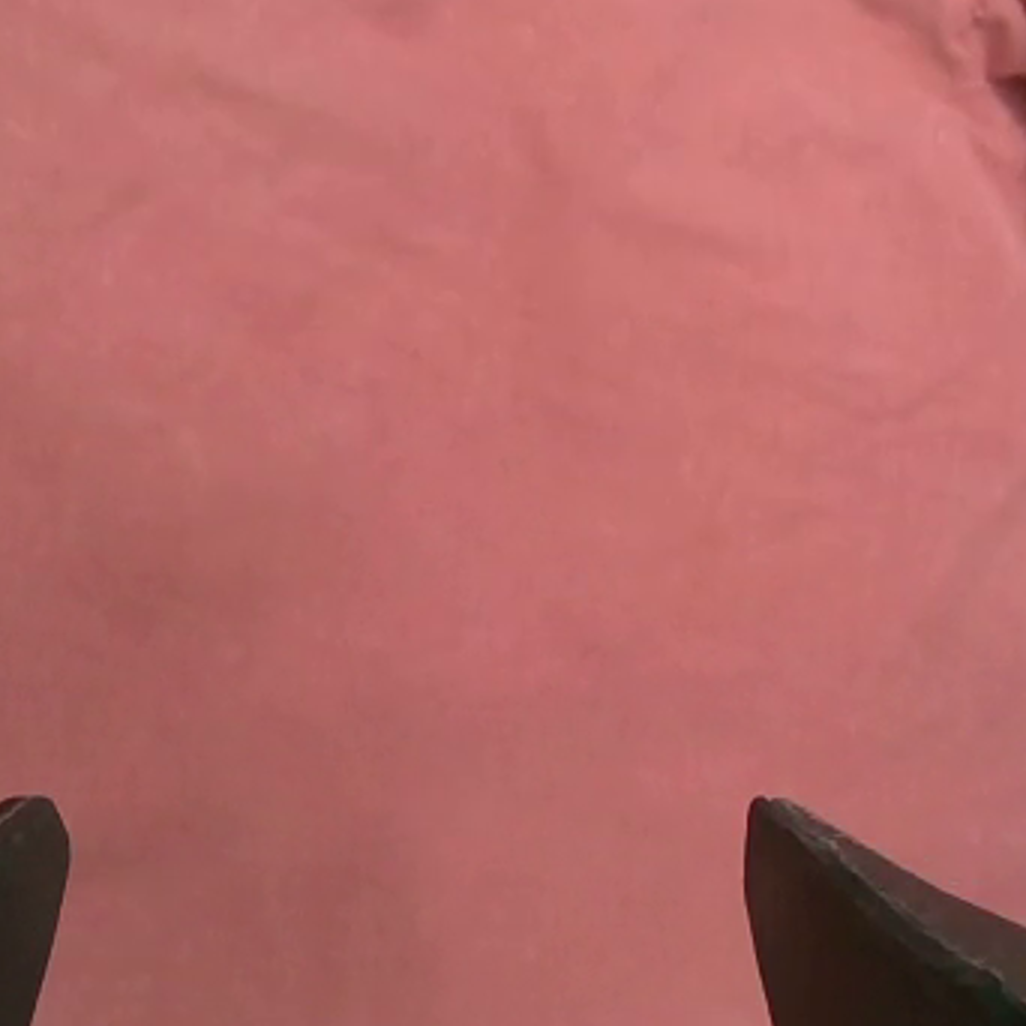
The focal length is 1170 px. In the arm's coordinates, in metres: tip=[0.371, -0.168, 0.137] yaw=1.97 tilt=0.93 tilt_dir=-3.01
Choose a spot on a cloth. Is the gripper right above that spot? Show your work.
Cloth: at (400, 403)
Spot straight below the gripper: (230, 760)
Offset right in the image ≈ 0.039 m
Offset up in the image ≈ 0.085 m
Image right, in the arm's axes = (cos(yaw), sin(yaw)) = (cos(1.97), sin(1.97)) = (-0.389, 0.921)
Image up, in the arm's axes = (-sin(yaw), cos(yaw)) = (-0.921, -0.389)
Move = offset right · image right + offset up · image up = 0.039 · (-0.389, 0.921) + 0.085 · (-0.921, -0.389) = (-0.093, 0.003) m
Goal = tip + move = (0.371, -0.168) + (-0.093, 0.003) = (0.278, -0.165) m
Distance to move = √((-0.093)² + 0.003²) = 0.093 m
Lined up (within 0.02 m)? 0.093 ≥ 0.02, so no
